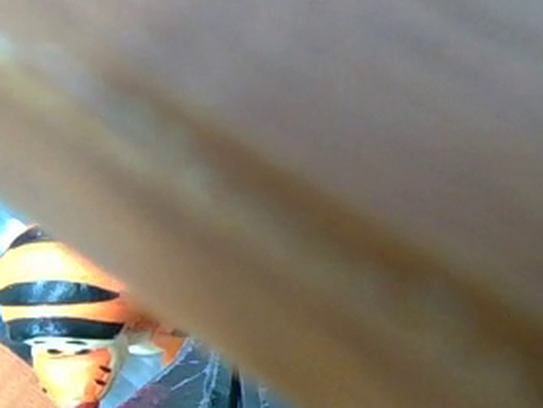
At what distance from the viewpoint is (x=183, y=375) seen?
0.104 metres

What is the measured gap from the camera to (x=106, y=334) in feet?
0.407

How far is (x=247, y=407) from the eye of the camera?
93 millimetres

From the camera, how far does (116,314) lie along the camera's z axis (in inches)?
4.88

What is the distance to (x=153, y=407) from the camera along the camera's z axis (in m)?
0.092

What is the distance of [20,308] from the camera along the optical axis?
12.2 centimetres
